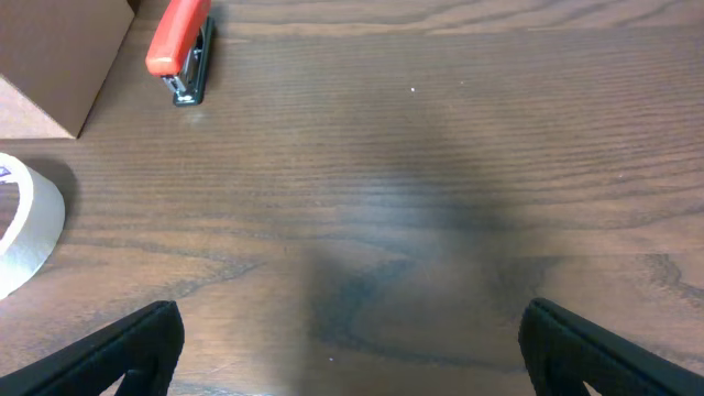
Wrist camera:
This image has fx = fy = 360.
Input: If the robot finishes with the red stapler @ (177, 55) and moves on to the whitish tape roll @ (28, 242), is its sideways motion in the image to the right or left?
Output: Left.
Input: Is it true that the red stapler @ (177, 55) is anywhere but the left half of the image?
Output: No.
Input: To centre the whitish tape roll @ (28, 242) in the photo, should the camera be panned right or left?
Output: Left.
